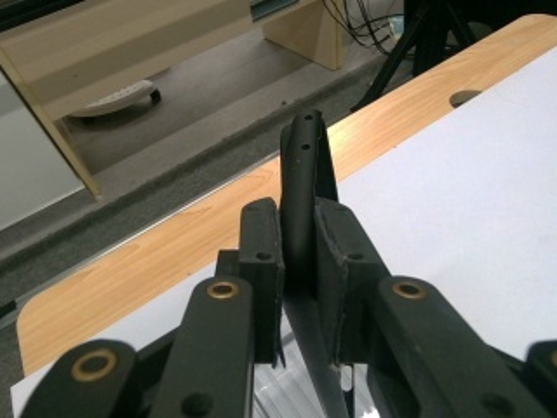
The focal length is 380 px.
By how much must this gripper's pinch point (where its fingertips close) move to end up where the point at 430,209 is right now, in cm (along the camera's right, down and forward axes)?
(13.2, -0.7, 23.0)

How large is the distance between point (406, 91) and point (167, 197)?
100.6 centimetres

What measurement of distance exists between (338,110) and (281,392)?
1412mm

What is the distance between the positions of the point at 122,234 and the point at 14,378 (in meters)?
0.50

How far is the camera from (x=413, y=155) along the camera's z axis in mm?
392

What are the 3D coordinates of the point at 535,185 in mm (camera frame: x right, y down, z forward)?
(226, -21, 346)

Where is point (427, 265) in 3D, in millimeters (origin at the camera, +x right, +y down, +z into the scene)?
(117, 45, 306)

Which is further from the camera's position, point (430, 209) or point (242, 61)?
point (242, 61)

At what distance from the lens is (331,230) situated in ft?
0.29

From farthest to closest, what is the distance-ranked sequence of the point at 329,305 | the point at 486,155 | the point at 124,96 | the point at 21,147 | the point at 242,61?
the point at 242,61, the point at 124,96, the point at 21,147, the point at 486,155, the point at 329,305

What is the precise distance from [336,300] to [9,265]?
1466mm

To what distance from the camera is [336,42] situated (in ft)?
5.43

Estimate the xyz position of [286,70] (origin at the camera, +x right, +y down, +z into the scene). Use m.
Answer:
(0.035, -0.659, 1.802)

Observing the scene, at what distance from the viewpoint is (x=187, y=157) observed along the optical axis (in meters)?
1.46

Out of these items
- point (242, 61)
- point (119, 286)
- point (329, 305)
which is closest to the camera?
point (329, 305)

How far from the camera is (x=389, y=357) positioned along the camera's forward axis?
6.9 cm

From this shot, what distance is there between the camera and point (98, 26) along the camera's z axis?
3.573 feet

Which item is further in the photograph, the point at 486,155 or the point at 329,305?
the point at 486,155

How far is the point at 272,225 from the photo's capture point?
95mm

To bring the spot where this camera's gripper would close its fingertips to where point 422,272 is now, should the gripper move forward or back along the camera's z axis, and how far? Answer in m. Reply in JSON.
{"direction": "forward", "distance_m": 0.189}

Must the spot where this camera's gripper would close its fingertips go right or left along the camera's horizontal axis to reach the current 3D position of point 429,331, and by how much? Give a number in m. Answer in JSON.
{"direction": "right", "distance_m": 0.021}

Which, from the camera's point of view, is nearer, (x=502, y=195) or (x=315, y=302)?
(x=315, y=302)

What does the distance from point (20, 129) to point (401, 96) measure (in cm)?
110.5

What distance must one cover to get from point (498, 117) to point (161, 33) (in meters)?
1.12

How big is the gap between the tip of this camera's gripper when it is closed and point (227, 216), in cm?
28.7

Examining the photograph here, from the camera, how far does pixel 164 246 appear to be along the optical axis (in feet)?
1.25

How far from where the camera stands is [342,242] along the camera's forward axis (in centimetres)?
8.3
